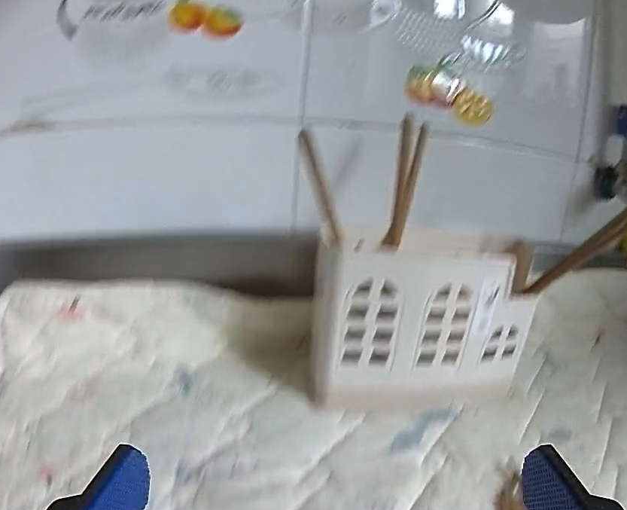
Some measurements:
Q1. The spot at (x=68, y=469) and the spot at (x=187, y=7): which of them is farther from the lens? Answer in a sentence.
A1. The spot at (x=187, y=7) is more distant.

Q2. depth of the spot at (x=193, y=343)
Answer in m. Tell me briefly.
A2. 0.424 m, roughly.

Q3. When you look at this photo, can you tell me which of the two, the spot at (x=229, y=371) or the spot at (x=342, y=257), is positioned farther away from the camera that took it? Tell me briefly.
A3. The spot at (x=229, y=371), by depth.

